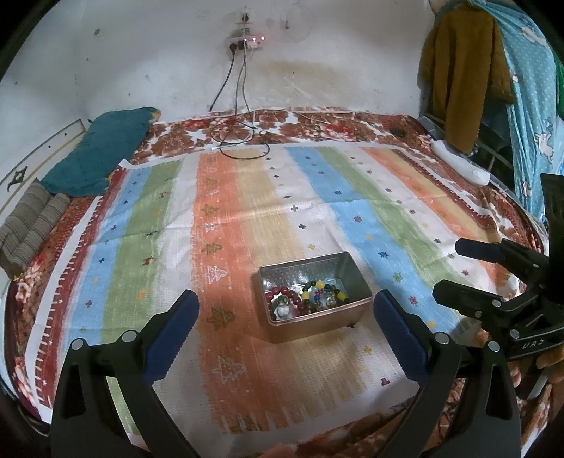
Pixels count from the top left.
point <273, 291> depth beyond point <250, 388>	4.5 inches
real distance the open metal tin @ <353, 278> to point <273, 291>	5.0 inches
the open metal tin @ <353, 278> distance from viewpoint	12.8 inches
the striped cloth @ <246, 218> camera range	19.0 inches
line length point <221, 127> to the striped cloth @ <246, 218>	25.6 inches
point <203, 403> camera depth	7.7 inches
